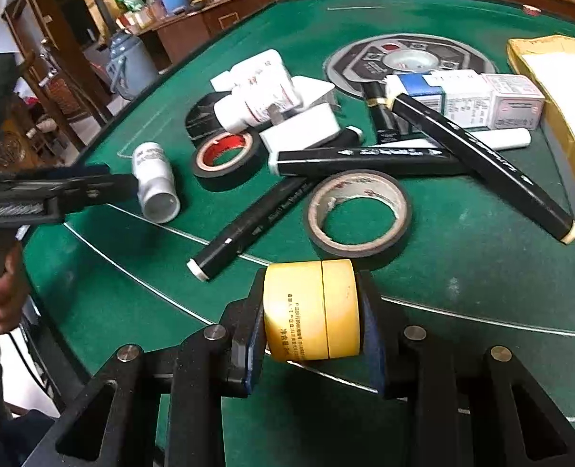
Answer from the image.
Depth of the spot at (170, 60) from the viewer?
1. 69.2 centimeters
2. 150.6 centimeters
2. 150.6 centimeters

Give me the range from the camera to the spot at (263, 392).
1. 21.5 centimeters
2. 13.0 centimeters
2. 13.0 centimeters

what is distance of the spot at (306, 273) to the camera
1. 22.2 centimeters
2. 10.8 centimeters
2. 10.8 centimeters

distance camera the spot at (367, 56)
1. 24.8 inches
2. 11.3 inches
2. 11.3 inches

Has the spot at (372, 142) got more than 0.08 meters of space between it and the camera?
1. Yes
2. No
1. Yes

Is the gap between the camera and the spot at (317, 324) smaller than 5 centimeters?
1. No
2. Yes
1. No

